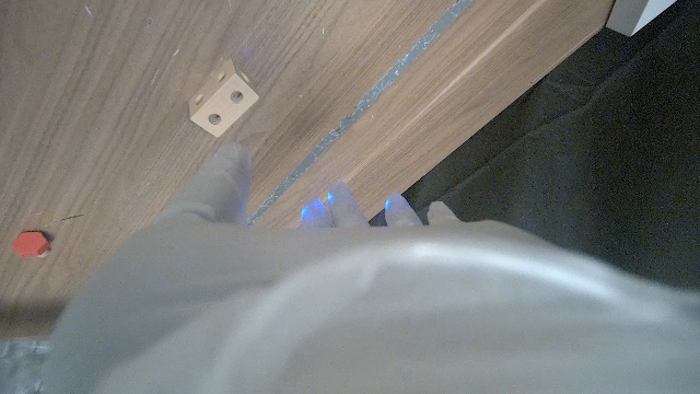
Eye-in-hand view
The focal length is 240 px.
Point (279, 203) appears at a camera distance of 403mm.
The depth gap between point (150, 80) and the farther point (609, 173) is 175mm.
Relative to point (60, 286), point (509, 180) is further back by 122mm.
